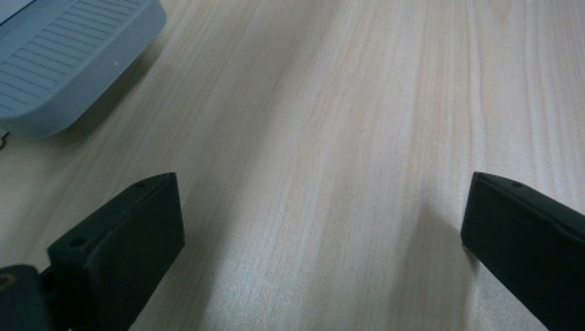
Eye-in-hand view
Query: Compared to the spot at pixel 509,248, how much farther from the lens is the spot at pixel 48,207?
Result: by 3.6 cm
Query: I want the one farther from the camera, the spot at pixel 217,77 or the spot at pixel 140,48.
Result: Probably the spot at pixel 217,77.
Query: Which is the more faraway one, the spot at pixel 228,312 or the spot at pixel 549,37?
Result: I think the spot at pixel 549,37.
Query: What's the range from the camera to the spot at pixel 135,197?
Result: It's roughly 7.0 cm from the lens.
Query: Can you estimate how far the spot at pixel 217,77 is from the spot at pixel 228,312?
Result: Looks like 9.2 cm.
